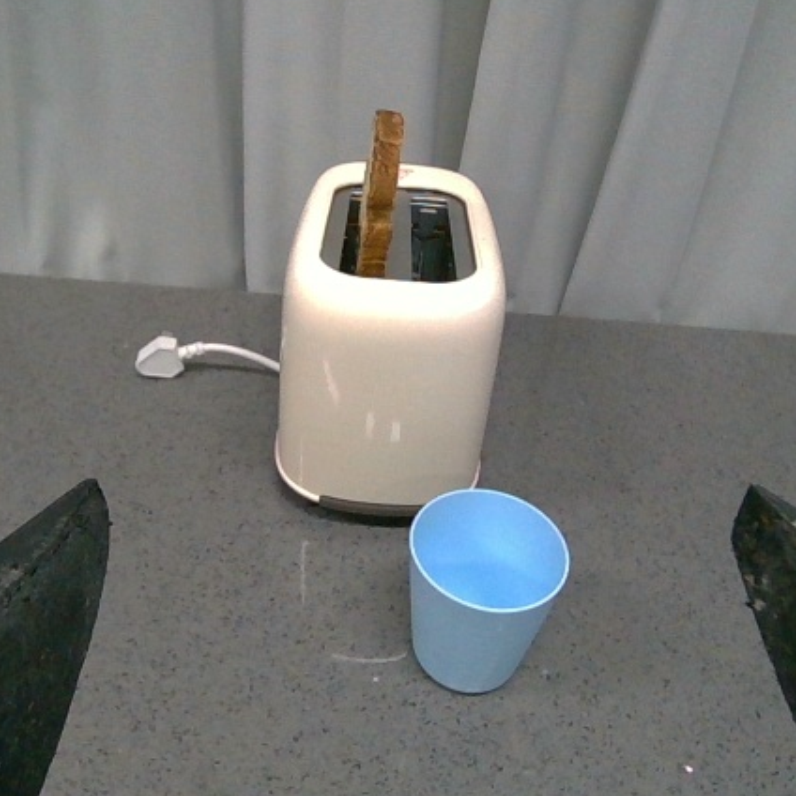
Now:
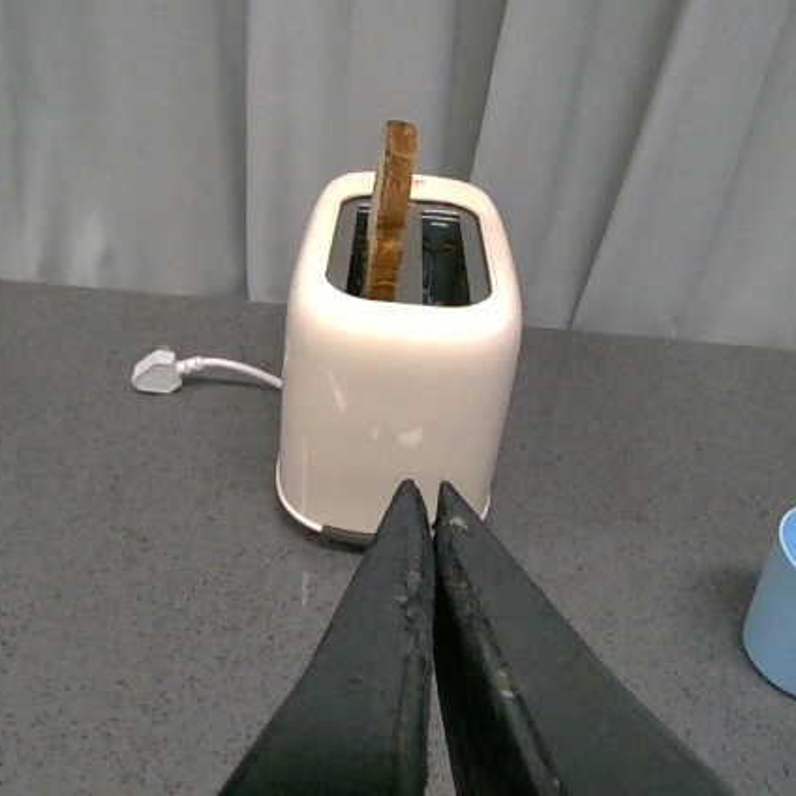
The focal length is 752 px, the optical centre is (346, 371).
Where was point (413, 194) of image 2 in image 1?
[403, 181]
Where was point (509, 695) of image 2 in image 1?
on the gripper
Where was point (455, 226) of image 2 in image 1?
[443, 212]
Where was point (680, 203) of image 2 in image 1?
[661, 191]
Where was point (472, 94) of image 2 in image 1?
[459, 89]
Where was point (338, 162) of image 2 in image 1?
[331, 154]
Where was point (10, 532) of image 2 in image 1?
[22, 506]
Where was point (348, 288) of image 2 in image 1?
[341, 268]
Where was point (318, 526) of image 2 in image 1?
[315, 496]
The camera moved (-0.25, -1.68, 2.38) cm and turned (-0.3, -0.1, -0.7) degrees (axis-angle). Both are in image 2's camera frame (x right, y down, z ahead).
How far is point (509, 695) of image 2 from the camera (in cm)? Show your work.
In image 1: it moves with the camera, so can't triangulate
Estimated depth ≈ 6.5 cm
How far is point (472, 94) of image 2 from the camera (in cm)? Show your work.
In image 1: (459, 89)
Lens distortion: small
Without the rotation = (459, 89) rotated by (0.3, 0.1, 0.7) degrees = (464, 86)
Disparity in x = 464 − 472 = -8 px, too small to triangulate
Estimated depth ≈ 60.8 cm
